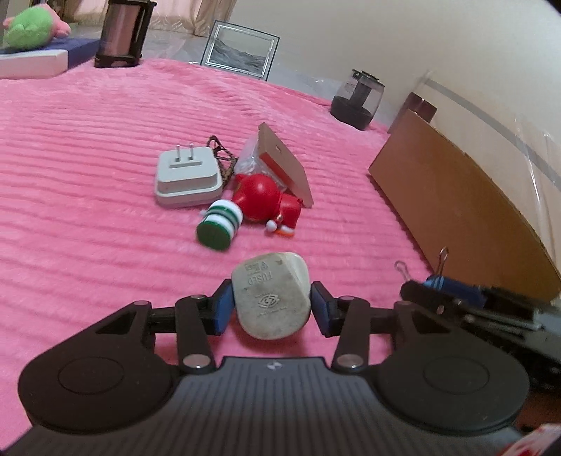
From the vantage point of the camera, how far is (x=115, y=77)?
421 millimetres

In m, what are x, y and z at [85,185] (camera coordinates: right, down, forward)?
(-0.181, -0.036, 0.204)

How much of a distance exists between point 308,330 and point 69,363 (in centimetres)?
16.0

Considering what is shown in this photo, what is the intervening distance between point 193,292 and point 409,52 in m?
1.786

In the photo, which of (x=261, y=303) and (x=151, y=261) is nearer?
(x=261, y=303)

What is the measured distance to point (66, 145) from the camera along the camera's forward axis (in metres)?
0.229

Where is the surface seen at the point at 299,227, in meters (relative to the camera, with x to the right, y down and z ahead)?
(0.026, 0.006, 0.266)

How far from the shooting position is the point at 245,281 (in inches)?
5.33

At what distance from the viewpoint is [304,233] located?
262 millimetres

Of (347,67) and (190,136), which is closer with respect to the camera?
(190,136)

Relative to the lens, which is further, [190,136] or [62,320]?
[190,136]

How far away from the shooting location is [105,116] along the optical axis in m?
0.299

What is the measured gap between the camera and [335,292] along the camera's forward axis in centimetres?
21.7

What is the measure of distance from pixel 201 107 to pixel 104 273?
0.345 meters

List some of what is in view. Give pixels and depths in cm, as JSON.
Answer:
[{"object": "grey-white plug", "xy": [271, 298], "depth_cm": 13.1}]

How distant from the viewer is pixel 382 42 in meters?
1.182

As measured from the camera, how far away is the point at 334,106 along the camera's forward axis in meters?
0.665

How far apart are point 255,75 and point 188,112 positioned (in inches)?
17.41
